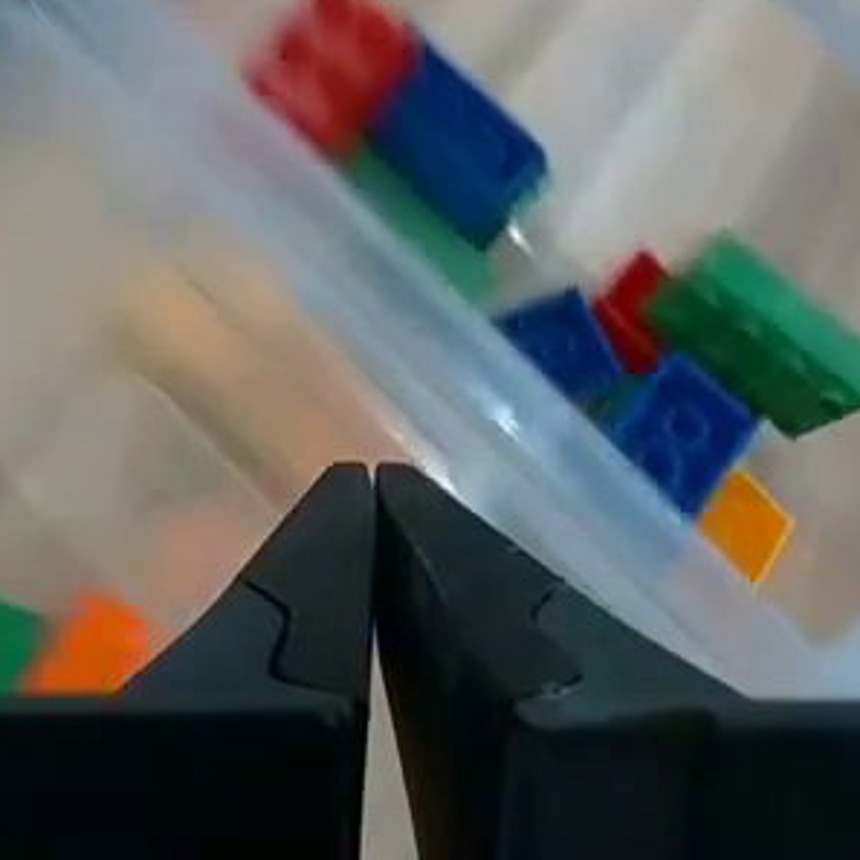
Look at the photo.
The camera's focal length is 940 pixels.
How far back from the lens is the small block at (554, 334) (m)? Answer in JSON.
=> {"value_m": 0.280}
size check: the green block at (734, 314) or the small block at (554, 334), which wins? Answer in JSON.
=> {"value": "green block"}
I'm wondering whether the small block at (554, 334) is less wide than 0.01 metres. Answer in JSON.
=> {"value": false}
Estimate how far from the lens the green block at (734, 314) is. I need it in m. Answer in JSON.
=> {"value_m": 0.271}
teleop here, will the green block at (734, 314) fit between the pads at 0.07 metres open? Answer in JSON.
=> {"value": true}
